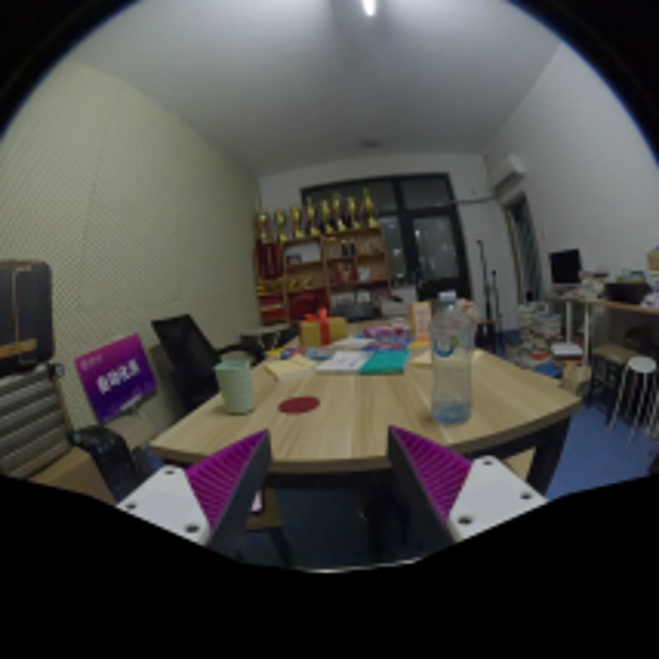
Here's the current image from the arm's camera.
Looking at the pale green mug near 235,380 and the purple sign near 115,374, the camera sits closer to the pale green mug.
From the lens, the spot at pixel 106,291 is about 1.3 m away.
The red coaster near 300,401 is at a depth of 0.6 m.
Taking depth into account, the dark office chair near 186,352 and the pale green mug near 235,380 are 1.4 m apart.
Between the dark office chair near 186,352 and the wooden table near 352,426, the object deeper in the scene is the dark office chair.
Seen from the camera, the spot at pixel 481,167 lies at a depth of 3.3 m.
